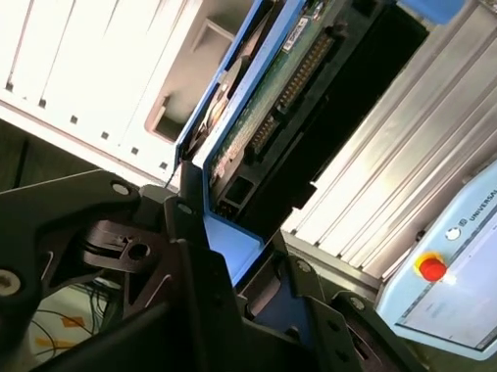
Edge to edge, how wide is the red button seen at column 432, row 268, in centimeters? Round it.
I'd put it at 3 centimeters.
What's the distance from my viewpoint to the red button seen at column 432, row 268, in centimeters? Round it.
48 centimeters or so.
